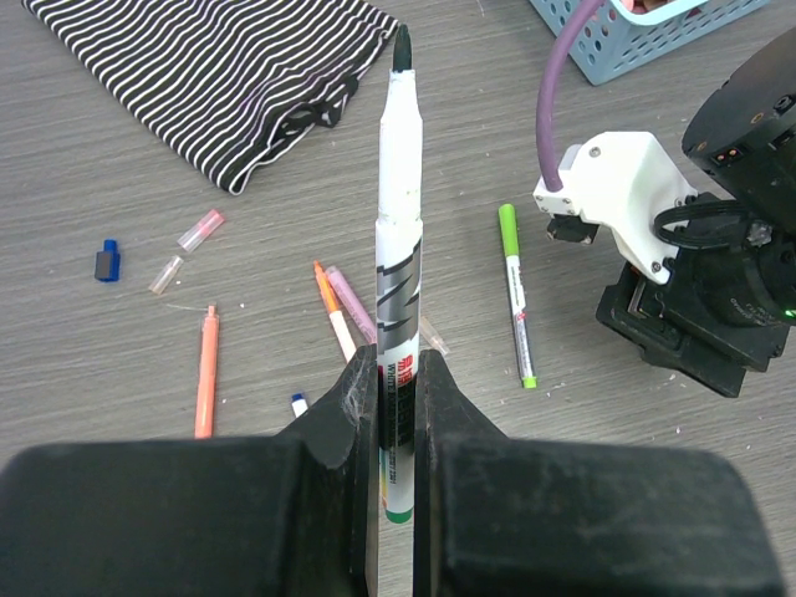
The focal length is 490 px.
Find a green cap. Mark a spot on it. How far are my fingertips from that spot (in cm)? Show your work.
Where the fingertips would meet: pixel (391, 356), depth ~ 14.9 cm
Green cap: pixel (506, 214), depth ~ 37.8 cm
Ahead = object depth - fingertip depth = 37.8 - 14.9 = 22.9 cm
Right of the fingertips ~ 8.6 cm
Down from the fingertips ~ -8.4 cm
Distance = sqrt(ahead**2 + right**2 + down**2) = sqrt(22.9**2 + 8.6**2 + (-8.4)**2) = 25.9 cm
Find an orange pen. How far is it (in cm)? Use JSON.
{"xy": [205, 397], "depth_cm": 34.9}
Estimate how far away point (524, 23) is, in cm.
44.0
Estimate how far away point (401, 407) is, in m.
0.120
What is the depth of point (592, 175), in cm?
24.0
